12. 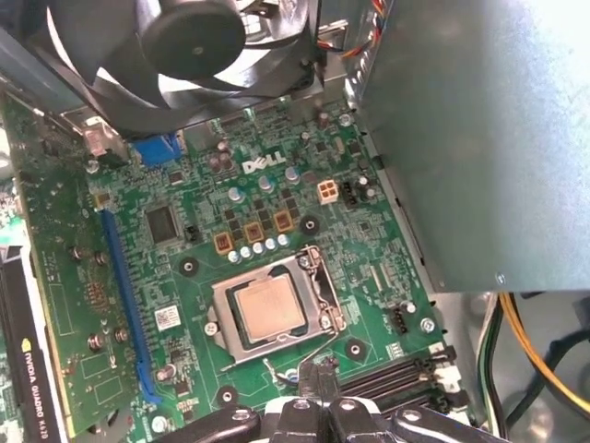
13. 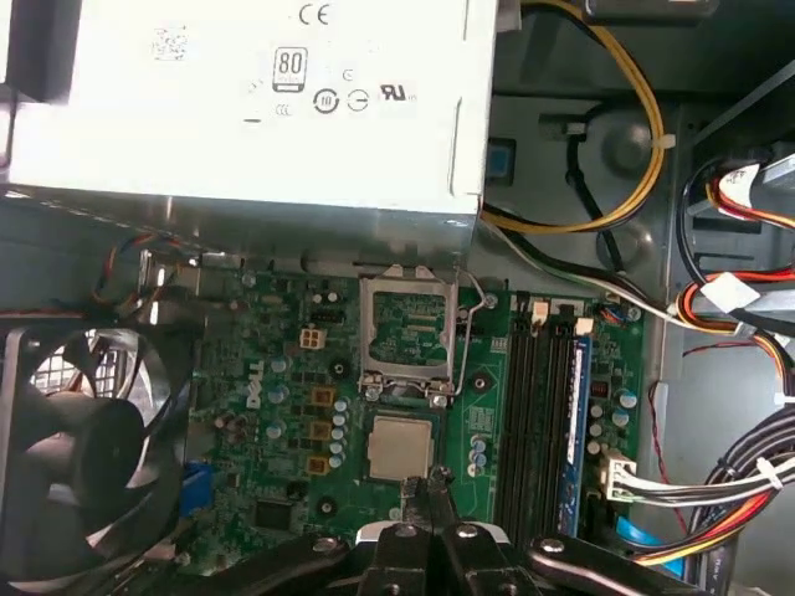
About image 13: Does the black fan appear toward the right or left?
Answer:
left
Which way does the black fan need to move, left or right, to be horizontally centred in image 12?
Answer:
right
